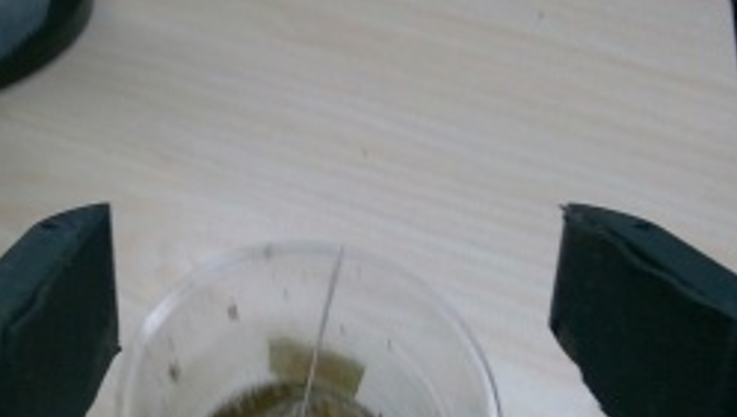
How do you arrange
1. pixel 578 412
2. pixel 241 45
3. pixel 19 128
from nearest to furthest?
pixel 578 412 < pixel 19 128 < pixel 241 45

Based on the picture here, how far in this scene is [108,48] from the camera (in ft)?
1.071

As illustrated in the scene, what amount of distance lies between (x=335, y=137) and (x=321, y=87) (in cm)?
3.8

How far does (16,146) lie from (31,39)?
0.068m

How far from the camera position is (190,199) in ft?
0.866

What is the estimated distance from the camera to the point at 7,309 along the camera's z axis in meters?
0.063

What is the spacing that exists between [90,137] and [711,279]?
265mm

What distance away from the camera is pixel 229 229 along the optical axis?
257 millimetres

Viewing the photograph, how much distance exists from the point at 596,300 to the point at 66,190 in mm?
230

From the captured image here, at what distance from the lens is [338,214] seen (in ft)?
0.889

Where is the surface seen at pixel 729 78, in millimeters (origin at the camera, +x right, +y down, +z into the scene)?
(193, -71, 377)

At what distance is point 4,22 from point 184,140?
0.107 m

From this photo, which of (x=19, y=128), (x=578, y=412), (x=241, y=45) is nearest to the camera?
(x=578, y=412)

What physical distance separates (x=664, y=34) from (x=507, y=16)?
9.1 cm

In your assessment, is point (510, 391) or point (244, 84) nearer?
point (510, 391)

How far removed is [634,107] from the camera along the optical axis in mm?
347

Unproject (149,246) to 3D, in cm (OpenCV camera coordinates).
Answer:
(-8.7, 1.5, 24.5)

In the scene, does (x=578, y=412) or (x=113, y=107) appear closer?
(x=578, y=412)

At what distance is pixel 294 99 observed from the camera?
1.040 ft

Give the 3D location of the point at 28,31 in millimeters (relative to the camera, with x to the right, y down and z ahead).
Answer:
(-172, -90, 304)

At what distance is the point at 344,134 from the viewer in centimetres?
30.4

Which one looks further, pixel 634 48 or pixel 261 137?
pixel 634 48

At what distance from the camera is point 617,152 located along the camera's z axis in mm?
322
